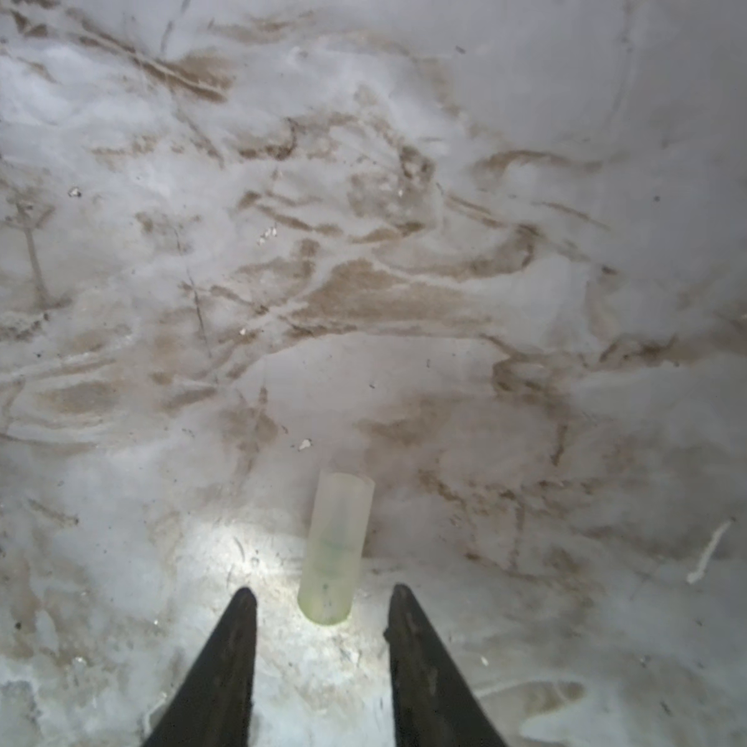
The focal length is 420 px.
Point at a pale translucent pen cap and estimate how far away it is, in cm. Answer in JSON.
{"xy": [335, 545], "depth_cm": 12.3}
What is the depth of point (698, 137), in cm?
10.8
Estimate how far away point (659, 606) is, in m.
0.112
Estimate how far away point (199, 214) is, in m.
0.126
